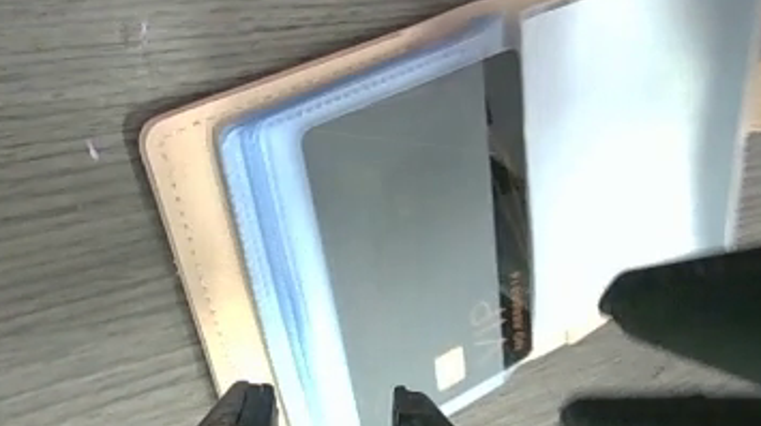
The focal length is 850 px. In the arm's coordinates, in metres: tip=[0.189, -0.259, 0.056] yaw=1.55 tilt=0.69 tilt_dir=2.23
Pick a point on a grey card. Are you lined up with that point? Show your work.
Grey card: pixel (399, 245)
Where the gripper would land if lowered straight down: (235, 320)
Gap right in the picture ≈ 0.040 m
Gap up in the picture ≈ 0.009 m
Picture right, in the arm's axes = (cos(yaw), sin(yaw)) = (cos(1.55), sin(1.55)) = (0.021, 1.000)
Picture up, in the arm's axes = (-sin(yaw), cos(yaw)) = (-1.000, 0.021)
Move = gap right × picture right + gap up × picture up = 0.040 × (0.021, 1.000) + 0.009 × (-1.000, 0.021) = (-0.008, 0.040) m
Goal = tip + move = (0.189, -0.259) + (-0.008, 0.040) = (0.181, -0.219) m
Distance to move = √((-0.008)² + 0.040²) = 0.041 m
Lined up (within 0.02 m)? 0.041 ≥ 0.02, so no
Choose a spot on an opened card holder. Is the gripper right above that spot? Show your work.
Opened card holder: pixel (273, 245)
Where the gripper would land if lowered straight down: (235, 320)
Gap right in the picture ≈ 0.008 m
Gap up in the picture ≈ 0.016 m
Picture right, in the arm's axes = (cos(yaw), sin(yaw)) = (cos(1.55), sin(1.55)) = (0.021, 1.000)
Picture up, in the arm's axes = (-sin(yaw), cos(yaw)) = (-1.000, 0.021)
Move = gap right × picture right + gap up × picture up = 0.008 × (0.021, 1.000) + 0.016 × (-1.000, 0.021) = (-0.016, 0.008) m
Goal = tip + move = (0.189, -0.259) + (-0.016, 0.008) = (0.173, -0.251) m
Distance to move = √((-0.016)² + 0.008²) = 0.018 m
Lined up (within 0.02 m)? 0.018 < 0.02, so yes
